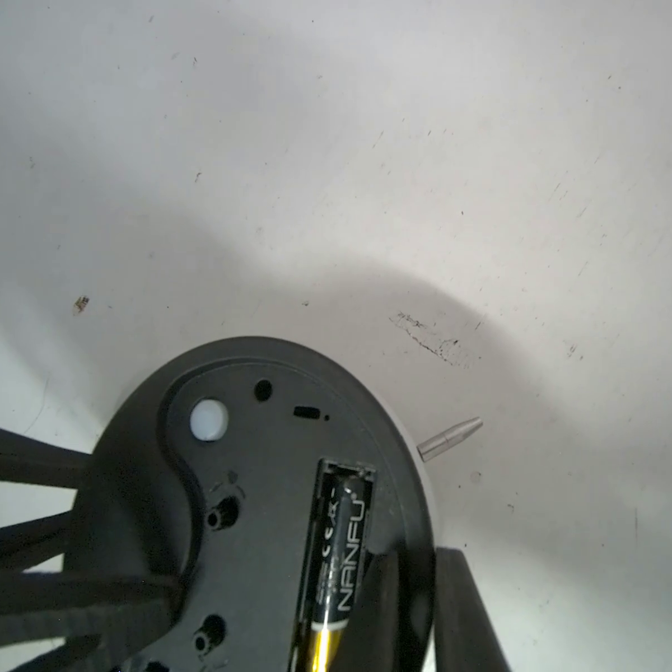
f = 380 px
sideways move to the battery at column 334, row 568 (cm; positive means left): 1.2
